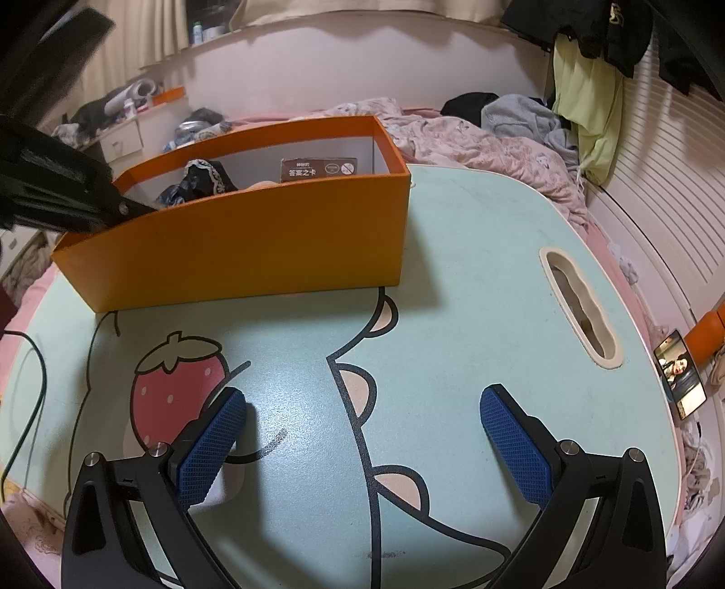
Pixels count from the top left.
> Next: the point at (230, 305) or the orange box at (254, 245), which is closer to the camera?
Between the point at (230, 305) and the orange box at (254, 245), the one that comes first in depth is the orange box at (254, 245).
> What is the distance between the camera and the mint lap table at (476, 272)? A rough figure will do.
Measured from the camera, the mint lap table at (476, 272) is 164 millimetres away.
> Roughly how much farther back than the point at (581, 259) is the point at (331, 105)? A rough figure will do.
The depth of the point at (331, 105) exceeds that of the point at (581, 259) by 904 millimetres.
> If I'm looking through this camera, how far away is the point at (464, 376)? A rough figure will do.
From the lens, the point at (464, 376) is about 120 millimetres away.
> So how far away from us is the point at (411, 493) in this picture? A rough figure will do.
The camera sees the point at (411, 493) at a depth of 88 millimetres.
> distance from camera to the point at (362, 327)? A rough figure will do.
From the viewpoint of this photo, the point at (362, 327) is 139 millimetres away.
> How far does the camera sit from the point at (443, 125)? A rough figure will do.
The point at (443, 125) sits 835 millimetres from the camera.
